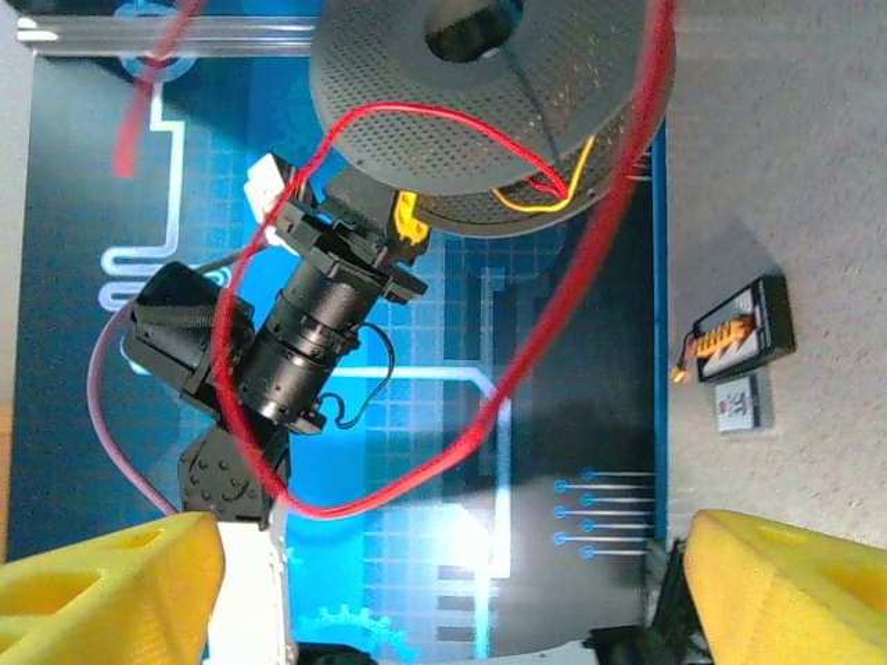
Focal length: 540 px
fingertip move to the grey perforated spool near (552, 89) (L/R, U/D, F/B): right: 4.7cm, then up: 6.5cm, then forward: 20.8cm
